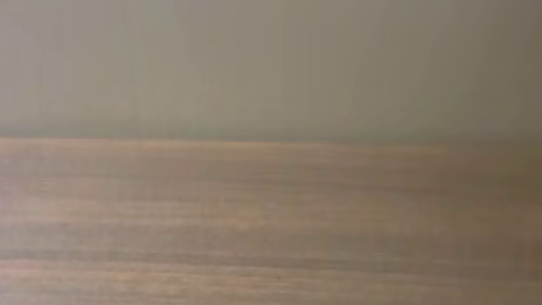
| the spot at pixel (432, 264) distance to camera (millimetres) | 419 |
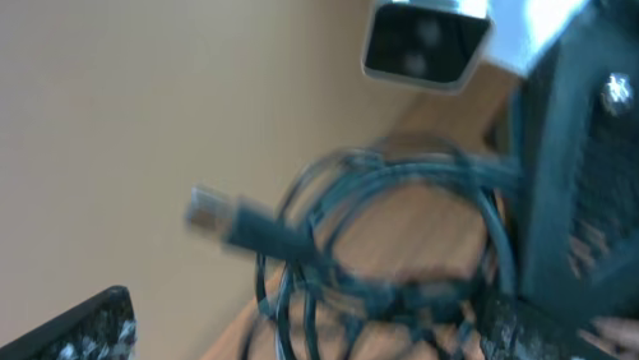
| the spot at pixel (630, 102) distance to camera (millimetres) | 112 |
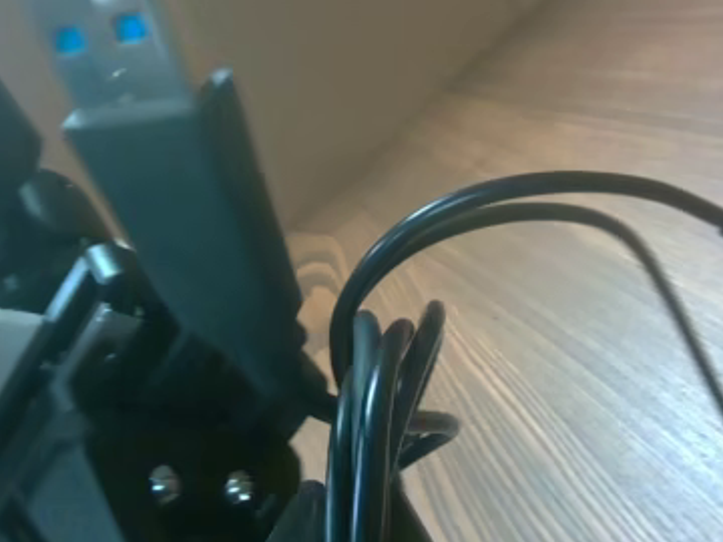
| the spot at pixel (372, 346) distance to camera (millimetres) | 96 |
